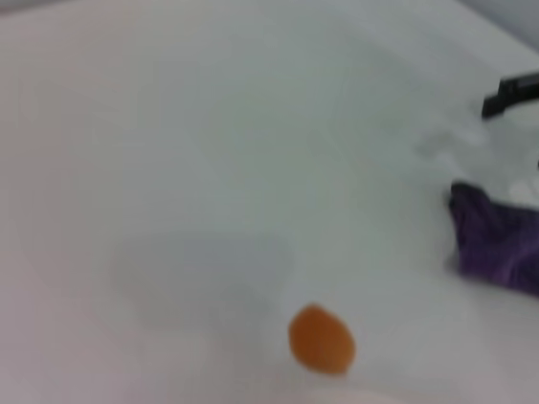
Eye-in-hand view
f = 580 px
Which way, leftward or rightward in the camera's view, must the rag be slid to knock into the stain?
Leftward.
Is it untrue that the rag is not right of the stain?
Yes.
